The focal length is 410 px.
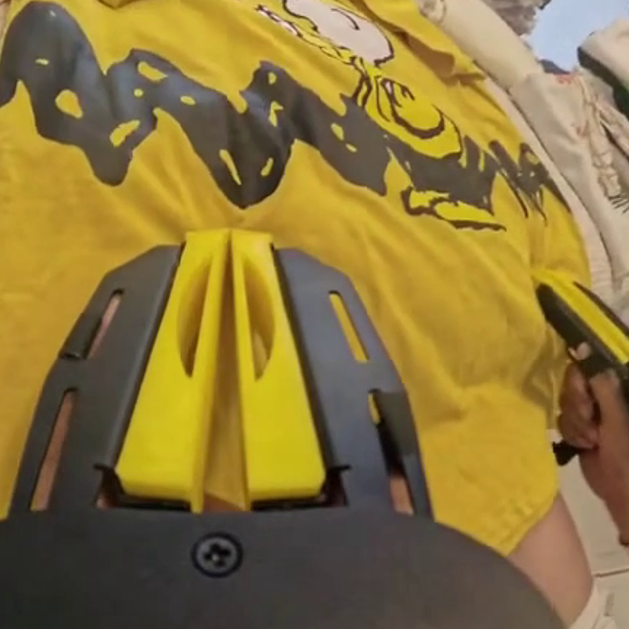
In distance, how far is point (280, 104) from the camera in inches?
8.57

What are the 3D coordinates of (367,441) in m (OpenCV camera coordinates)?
(0.010, 0.023, 0.074)

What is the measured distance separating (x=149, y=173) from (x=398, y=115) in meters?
0.23

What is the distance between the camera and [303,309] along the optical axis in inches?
3.78

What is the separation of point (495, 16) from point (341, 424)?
87.3 cm

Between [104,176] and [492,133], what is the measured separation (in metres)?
0.41

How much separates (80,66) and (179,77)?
2.47 inches

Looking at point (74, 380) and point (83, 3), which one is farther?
point (83, 3)

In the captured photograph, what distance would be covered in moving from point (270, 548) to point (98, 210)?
0.11m

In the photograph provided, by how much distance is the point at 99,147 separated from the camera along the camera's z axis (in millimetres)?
122

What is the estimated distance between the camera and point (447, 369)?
0.25 meters

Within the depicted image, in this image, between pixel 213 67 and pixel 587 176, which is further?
pixel 587 176

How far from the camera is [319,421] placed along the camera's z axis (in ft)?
0.25

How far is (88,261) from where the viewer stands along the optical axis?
11.5 centimetres

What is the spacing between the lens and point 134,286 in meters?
0.09

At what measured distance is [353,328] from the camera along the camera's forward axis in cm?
9.7

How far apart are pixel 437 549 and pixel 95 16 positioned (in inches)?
10.26

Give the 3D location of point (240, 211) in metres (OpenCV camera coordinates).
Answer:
(-0.030, -0.043, 0.166)

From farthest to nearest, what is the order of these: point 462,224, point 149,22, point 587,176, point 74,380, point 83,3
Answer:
1. point 587,176
2. point 462,224
3. point 149,22
4. point 83,3
5. point 74,380

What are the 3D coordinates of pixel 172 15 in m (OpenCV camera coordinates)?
(-0.085, -0.189, 0.204)

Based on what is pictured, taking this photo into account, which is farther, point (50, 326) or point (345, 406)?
point (50, 326)

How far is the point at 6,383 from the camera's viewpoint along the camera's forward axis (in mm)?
98

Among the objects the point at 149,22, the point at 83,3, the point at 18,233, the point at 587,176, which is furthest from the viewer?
the point at 587,176
